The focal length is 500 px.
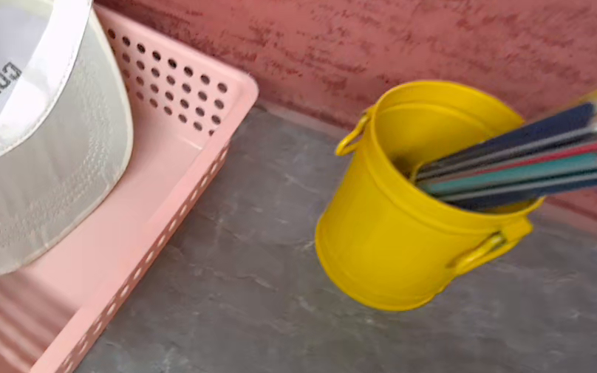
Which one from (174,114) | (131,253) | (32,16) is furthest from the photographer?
(174,114)

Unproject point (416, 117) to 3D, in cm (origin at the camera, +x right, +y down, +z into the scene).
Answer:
(6.8, -4.0, 36.3)

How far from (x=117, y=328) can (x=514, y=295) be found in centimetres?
28.2

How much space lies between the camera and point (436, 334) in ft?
1.260

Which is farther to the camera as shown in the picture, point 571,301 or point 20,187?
point 571,301

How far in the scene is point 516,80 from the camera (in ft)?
1.438

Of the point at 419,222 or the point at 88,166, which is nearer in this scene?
the point at 419,222

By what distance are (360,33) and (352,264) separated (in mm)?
177

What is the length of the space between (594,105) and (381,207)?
10.1cm

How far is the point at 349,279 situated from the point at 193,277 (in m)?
0.107

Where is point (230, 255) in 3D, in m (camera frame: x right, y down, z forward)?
(-0.052, 0.048, 0.376)

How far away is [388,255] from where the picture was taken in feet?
1.113

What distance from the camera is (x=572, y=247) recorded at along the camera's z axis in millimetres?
459

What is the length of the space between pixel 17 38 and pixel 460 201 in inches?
12.24

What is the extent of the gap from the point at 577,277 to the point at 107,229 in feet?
1.128

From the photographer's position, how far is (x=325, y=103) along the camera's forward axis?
49.2 centimetres

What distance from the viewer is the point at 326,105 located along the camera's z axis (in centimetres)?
49.4

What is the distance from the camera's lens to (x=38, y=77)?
32.1cm

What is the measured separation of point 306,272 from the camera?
385 millimetres

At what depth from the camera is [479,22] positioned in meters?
0.412

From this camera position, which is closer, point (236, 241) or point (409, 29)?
point (236, 241)

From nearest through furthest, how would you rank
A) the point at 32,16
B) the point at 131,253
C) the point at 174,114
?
the point at 131,253 < the point at 32,16 < the point at 174,114

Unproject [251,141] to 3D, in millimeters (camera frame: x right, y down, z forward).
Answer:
(-44, -36, 444)
